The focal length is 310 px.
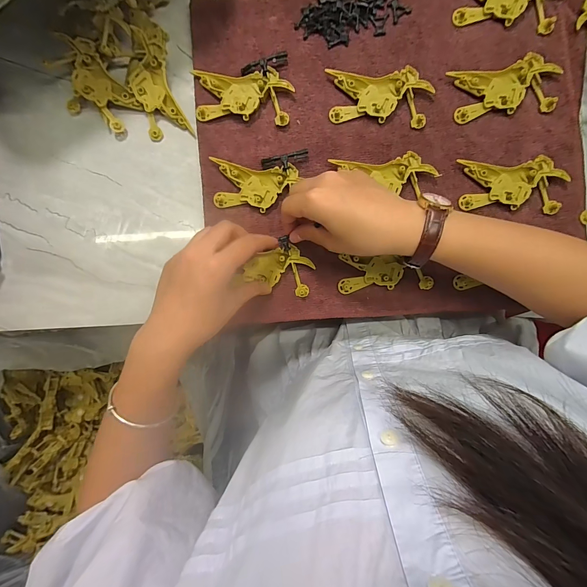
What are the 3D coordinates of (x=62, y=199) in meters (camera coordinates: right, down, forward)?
(-0.255, -0.105, 0.353)

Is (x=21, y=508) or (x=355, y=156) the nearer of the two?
(x=355, y=156)

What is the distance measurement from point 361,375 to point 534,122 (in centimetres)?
30.6

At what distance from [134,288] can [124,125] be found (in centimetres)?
17.5

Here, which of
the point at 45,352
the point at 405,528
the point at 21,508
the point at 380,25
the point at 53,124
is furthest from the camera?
the point at 21,508

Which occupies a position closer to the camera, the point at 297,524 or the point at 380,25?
the point at 297,524

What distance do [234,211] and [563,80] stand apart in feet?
1.168

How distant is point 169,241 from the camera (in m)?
0.348

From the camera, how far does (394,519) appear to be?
16.9 cm

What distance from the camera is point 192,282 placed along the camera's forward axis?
0.252 meters

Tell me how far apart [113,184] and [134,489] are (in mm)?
298

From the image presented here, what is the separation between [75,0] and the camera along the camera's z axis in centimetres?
30.3

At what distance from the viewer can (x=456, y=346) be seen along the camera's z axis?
0.972ft

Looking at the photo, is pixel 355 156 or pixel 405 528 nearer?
pixel 405 528

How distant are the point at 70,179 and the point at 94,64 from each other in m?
0.119

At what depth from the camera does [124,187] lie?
34.7 cm

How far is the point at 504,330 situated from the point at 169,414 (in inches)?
15.75

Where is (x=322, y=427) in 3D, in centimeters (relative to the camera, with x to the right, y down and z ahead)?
(2.2, 9.8, 23.1)

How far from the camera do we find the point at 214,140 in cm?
32.9

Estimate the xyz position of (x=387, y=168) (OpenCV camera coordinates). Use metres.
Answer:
(0.097, -0.128, 0.312)

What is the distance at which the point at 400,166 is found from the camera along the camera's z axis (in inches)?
12.19

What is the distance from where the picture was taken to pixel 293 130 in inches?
12.66

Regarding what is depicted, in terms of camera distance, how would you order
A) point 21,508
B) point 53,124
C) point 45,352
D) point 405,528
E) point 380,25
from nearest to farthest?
point 405,528, point 380,25, point 53,124, point 45,352, point 21,508
